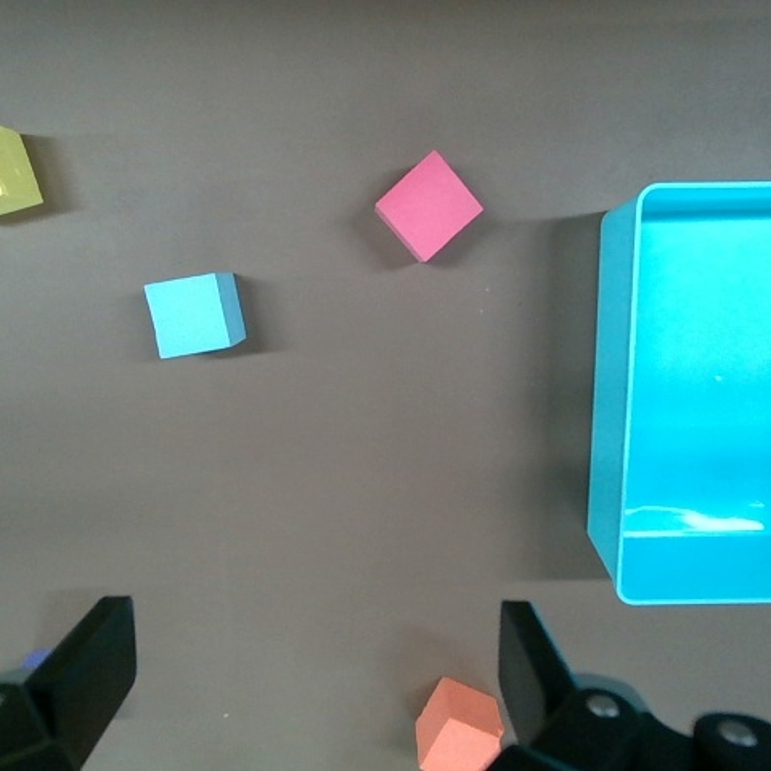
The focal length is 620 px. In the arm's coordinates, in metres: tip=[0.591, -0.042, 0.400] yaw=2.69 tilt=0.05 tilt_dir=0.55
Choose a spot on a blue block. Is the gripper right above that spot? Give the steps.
Blue block: at (196, 312)
Where the gripper would land: (359, 382)
Offset right in the image ≈ -0.124 m
Offset up in the image ≈ 0.068 m
Image right, in the arm's axes = (cos(yaw), sin(yaw)) = (cos(2.69), sin(2.69)) = (-0.900, 0.436)
Image up, in the arm's axes = (-sin(yaw), cos(yaw)) = (-0.436, -0.900)
Move = offset right × image right + offset up × image up = -0.124 × (-0.900, 0.436) + 0.068 × (-0.436, -0.900) = (0.082, -0.115) m
Goal = tip + move = (0.591, -0.042) + (0.082, -0.115) = (0.673, -0.157) m
Distance to move = √(0.082² + (-0.115)²) = 0.141 m
Lined up (within 0.02 m)? 0.141 ≥ 0.02, so no
